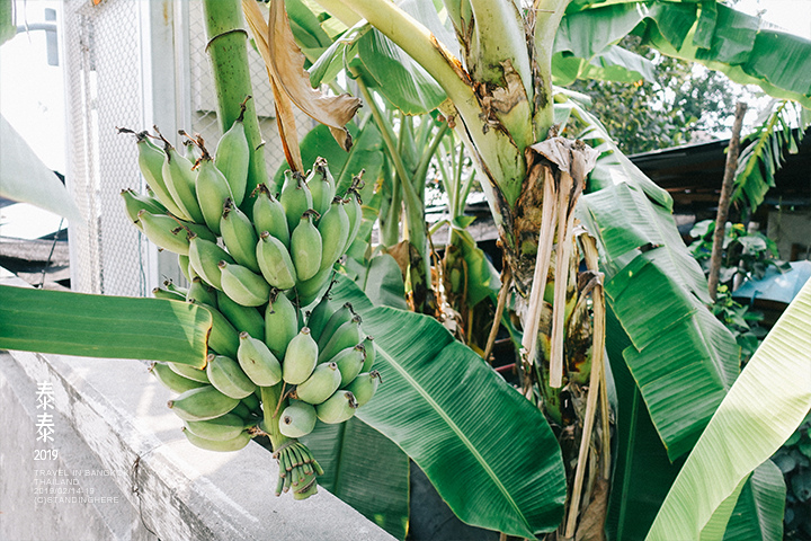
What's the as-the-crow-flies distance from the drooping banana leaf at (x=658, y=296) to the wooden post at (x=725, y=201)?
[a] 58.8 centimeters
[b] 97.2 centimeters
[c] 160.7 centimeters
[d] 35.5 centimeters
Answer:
b
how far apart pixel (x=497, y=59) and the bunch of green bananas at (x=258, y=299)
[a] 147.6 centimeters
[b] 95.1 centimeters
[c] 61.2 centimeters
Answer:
c
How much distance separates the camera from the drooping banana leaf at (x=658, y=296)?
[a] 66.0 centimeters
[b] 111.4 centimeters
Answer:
b
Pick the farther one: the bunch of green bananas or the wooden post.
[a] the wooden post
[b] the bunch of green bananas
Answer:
a
